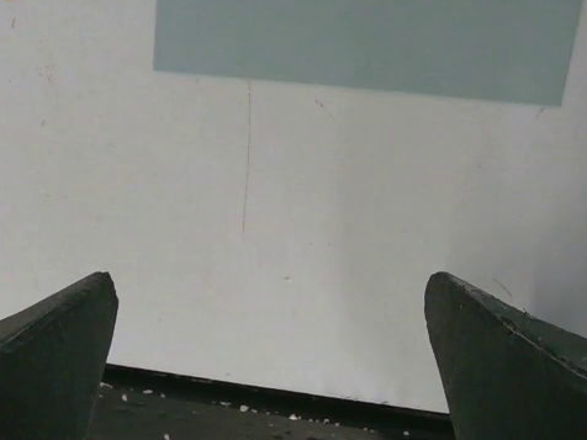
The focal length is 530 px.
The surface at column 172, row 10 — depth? Approximately 29.5 centimeters
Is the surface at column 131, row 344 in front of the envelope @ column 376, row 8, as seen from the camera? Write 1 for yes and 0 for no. 0
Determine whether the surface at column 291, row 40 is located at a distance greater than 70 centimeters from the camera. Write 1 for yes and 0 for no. 0
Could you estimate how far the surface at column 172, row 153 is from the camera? Approximately 31.1 centimeters
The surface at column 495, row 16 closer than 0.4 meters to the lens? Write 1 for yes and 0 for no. 1
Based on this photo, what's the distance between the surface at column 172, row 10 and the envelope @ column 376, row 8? Approximately 11.3 centimeters
